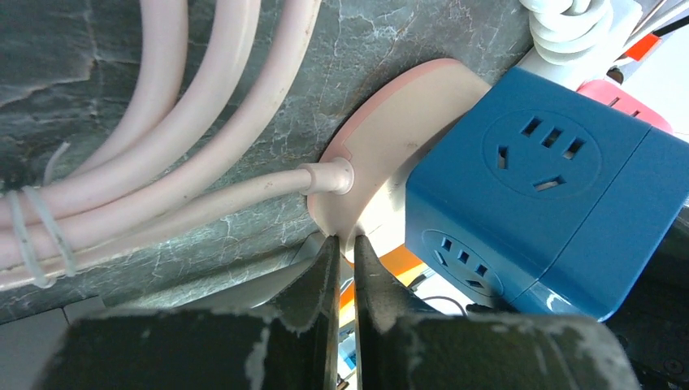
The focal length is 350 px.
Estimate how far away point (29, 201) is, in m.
0.061
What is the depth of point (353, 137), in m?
0.128
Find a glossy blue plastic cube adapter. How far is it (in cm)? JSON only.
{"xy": [548, 186], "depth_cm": 9.5}
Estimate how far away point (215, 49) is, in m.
0.062
